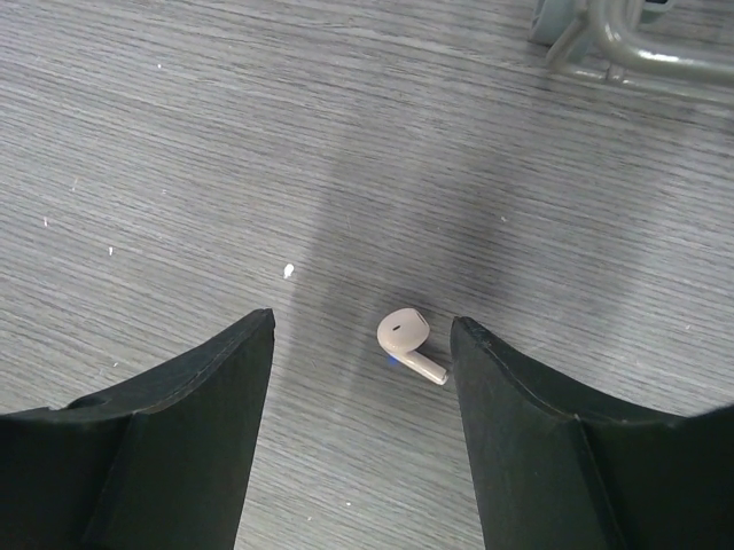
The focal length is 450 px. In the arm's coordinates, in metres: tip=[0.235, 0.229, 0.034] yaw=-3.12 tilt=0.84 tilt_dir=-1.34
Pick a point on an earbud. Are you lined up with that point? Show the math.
Earbud: pixel (404, 329)
Spot straight below the gripper: (373, 319)
Gap right in the image ≈ 0.013 m
Gap up in the image ≈ -0.001 m
Image right, in the arm's axes = (cos(yaw), sin(yaw)) = (cos(-3.12), sin(-3.12)) = (-1.000, -0.022)
Image up, in the arm's axes = (-sin(yaw), cos(yaw)) = (0.022, -1.000)
Move = gap right × image right + gap up × image up = 0.013 × (-1.000, -0.022) + (-0.001) × (0.022, -1.000) = (-0.013, 0.001) m
Goal = tip + move = (0.235, 0.229) + (-0.013, 0.001) = (0.222, 0.230) m
Length of the move = √((-0.013)² + 0.001²) = 0.013 m
Lined up (within 0.02 m)? 0.013 < 0.02, so yes
